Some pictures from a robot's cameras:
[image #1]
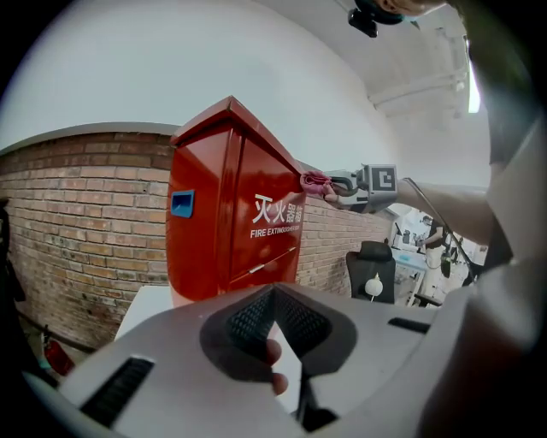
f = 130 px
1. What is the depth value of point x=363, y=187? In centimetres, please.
21.5
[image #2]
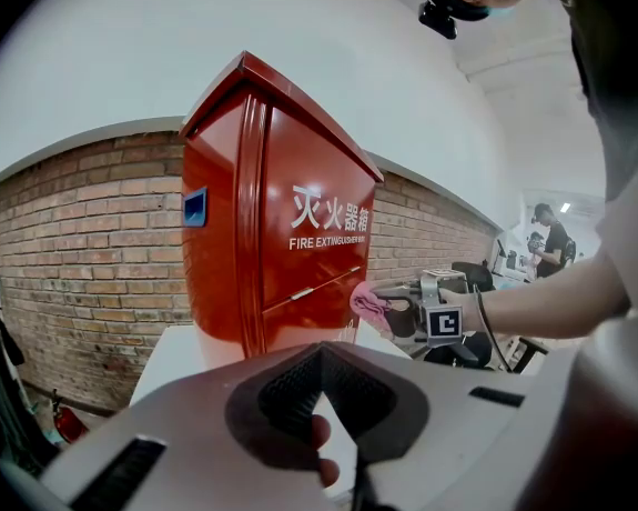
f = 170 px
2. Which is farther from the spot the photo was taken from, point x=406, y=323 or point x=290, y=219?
point x=406, y=323
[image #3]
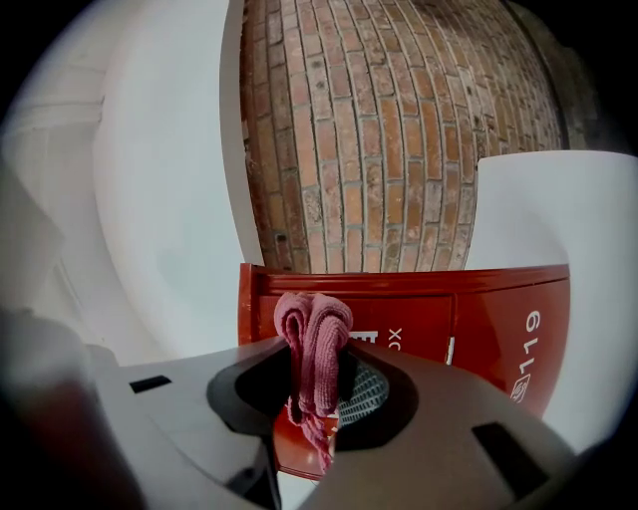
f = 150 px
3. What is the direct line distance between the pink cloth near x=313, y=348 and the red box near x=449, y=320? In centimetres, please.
13.0
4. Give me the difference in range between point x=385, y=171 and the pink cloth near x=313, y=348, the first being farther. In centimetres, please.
27.4
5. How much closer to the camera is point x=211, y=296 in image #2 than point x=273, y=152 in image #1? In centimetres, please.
4.3
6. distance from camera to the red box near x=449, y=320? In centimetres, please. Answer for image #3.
10.8
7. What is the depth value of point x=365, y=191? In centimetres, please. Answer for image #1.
21.0
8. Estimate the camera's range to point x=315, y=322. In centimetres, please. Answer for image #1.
6.3
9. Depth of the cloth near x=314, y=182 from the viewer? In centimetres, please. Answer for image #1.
29.6
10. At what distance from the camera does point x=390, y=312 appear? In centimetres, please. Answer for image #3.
12.1
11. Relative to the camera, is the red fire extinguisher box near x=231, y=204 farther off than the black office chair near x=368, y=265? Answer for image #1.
no
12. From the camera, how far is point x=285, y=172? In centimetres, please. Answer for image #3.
40.4
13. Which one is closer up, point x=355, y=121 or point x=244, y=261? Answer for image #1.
point x=244, y=261
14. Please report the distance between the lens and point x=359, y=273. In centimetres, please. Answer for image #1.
91.1
